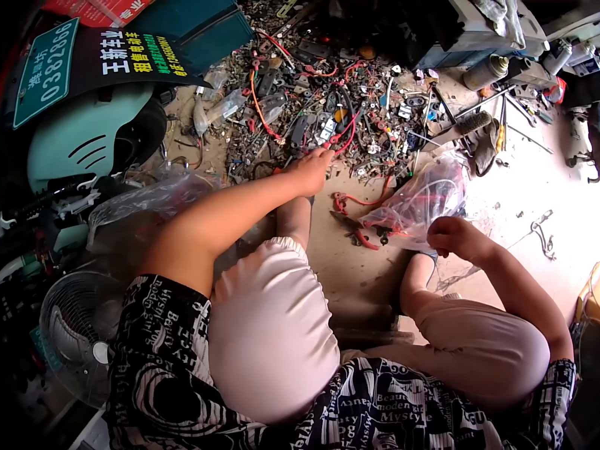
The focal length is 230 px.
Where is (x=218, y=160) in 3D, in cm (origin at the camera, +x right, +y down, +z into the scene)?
(-21.5, -16.7, 56.5)

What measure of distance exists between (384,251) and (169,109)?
0.743 meters

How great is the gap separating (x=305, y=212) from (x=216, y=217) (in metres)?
0.275

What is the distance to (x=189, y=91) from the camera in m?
0.532

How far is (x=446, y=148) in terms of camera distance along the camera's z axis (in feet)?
1.590

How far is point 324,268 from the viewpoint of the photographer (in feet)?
1.968

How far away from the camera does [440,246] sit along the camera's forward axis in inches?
13.15

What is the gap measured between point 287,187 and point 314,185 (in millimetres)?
68

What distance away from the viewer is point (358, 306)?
0.603 metres

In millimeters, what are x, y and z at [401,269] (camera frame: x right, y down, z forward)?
(269, 121, 569)

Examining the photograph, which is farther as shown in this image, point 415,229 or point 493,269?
point 415,229

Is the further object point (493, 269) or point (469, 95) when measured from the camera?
point (469, 95)

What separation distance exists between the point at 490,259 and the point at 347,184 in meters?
0.365

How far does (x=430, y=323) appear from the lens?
32.6 cm

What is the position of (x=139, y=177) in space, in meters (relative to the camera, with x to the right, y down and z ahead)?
(-0.388, -0.109, 0.449)

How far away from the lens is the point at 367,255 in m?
0.572

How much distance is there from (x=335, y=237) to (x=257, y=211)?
11.67 inches

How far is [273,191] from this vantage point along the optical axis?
0.340m

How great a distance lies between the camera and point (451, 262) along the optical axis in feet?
1.810

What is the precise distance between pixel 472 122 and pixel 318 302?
1.873ft
